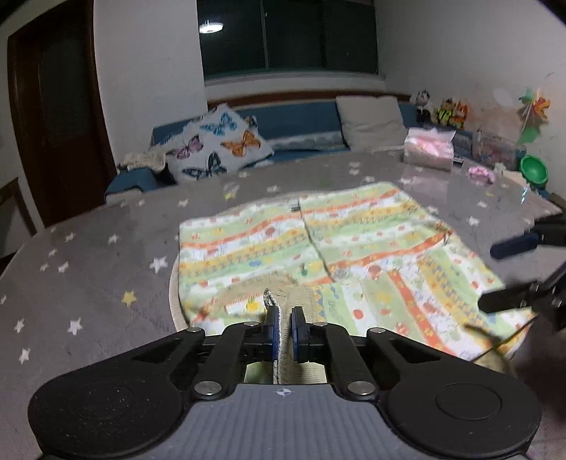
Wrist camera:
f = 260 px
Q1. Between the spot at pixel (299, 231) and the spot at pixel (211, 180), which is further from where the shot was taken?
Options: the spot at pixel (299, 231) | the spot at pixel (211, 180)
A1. the spot at pixel (211, 180)

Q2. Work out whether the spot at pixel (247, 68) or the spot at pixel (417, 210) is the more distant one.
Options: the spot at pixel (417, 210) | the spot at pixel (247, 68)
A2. the spot at pixel (247, 68)

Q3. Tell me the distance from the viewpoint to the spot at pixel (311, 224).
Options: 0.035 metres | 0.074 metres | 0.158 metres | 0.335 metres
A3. 0.335 metres

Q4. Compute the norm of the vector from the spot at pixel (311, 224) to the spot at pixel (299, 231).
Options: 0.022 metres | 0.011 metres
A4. 0.022 metres

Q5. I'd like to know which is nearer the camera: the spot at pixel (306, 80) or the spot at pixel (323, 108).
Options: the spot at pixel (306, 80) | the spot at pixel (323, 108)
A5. the spot at pixel (323, 108)

